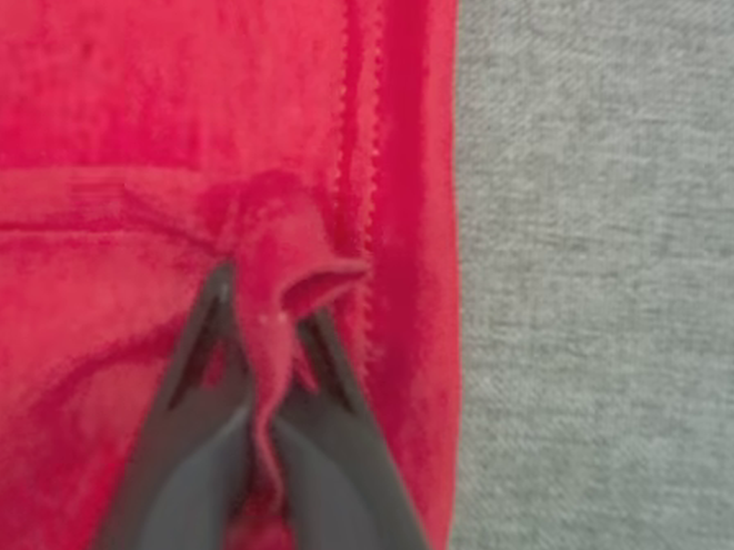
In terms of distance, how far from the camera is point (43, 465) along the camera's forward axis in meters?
0.102

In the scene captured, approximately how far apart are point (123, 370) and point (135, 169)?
27mm

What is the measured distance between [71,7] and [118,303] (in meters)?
0.042

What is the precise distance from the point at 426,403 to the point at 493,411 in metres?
0.010

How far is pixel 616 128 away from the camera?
0.376 feet

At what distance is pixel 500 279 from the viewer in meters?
0.112

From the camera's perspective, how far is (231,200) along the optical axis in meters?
0.104

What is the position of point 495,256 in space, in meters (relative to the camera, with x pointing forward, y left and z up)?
(0.112, -0.017, 0.003)

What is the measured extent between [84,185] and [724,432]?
9.0 cm

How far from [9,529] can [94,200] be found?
0.045 metres

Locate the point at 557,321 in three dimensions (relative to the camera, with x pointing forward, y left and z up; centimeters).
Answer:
(11.3, -2.5, -0.6)

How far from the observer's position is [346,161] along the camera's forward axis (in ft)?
0.354

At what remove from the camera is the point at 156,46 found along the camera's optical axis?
0.105m

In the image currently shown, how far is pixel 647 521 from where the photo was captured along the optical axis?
11.4cm

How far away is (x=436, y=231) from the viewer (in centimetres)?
10.8

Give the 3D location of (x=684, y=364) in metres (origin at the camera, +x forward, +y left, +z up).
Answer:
(0.115, -0.041, -0.011)

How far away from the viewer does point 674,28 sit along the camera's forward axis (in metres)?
0.116
